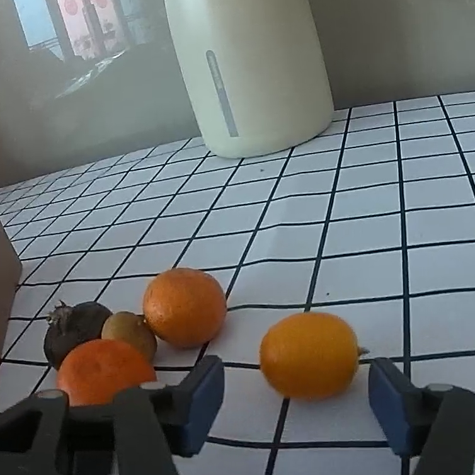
Determine the physical width of the yellow-orange fruit at [310, 355].
Answer:
3.4 centimeters.
What's the camera's distance to the yellow-orange fruit at [310, 355]?
Answer:
14.6 centimeters.
